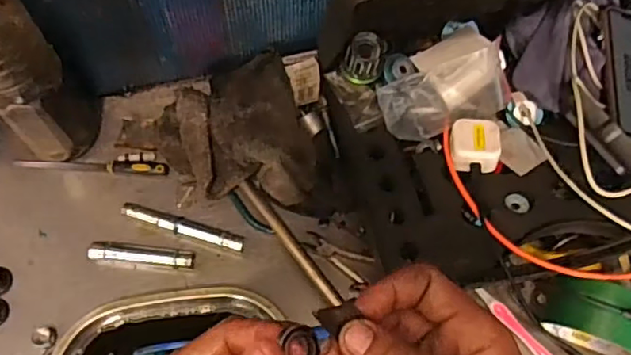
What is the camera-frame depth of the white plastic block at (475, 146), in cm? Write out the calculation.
Opposite edges: (483, 119), (483, 173)
Real size parallel to the image plane: about 5.2 cm
Size in pixels = 173 - 119 = 54 px
Focal length: about 570 px
Distance = focal length * real size / size in pixels = 570 * 5.2 / 54 = 54.9 cm
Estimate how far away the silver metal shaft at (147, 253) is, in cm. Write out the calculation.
Opposite edges: (87, 249), (194, 260)
Real size parallel to the image plane: about 10.7 cm
Size in pixels = sqrt((194 - 87)^2 + (260 - 249)^2) = 108 px
Distance = focal length * real size / size in pixels = 570 * 10.7 / 108 = 56.5 cm
